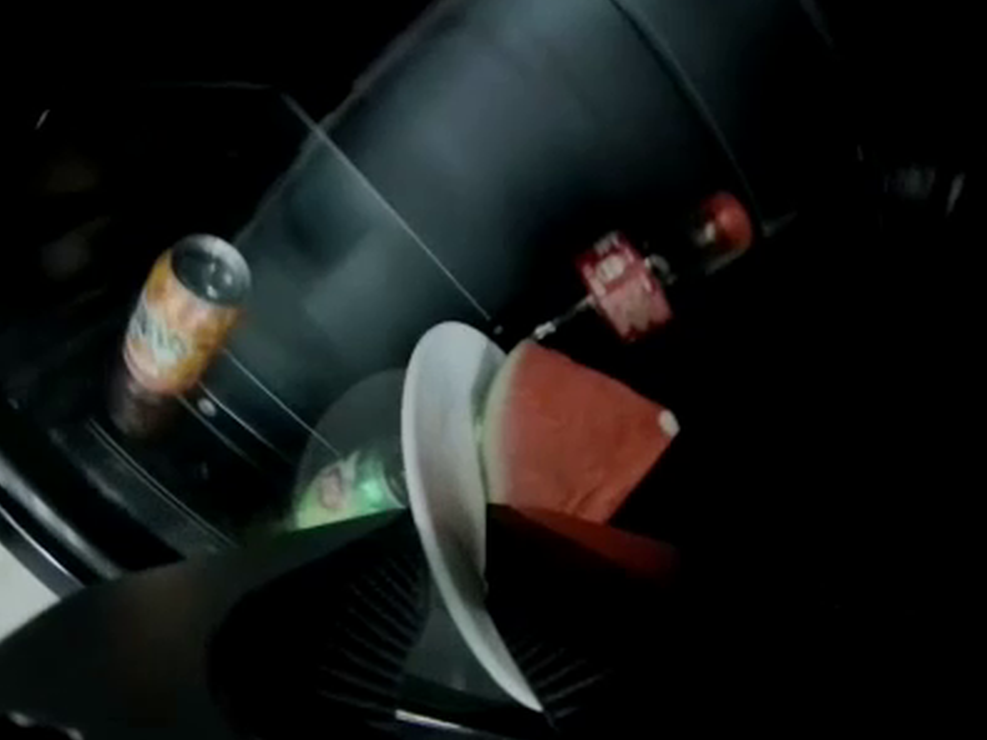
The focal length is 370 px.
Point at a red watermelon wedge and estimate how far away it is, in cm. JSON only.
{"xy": [591, 414], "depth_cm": 12.6}
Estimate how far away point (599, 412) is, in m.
0.126
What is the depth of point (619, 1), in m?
0.190
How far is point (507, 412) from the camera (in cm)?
13.2
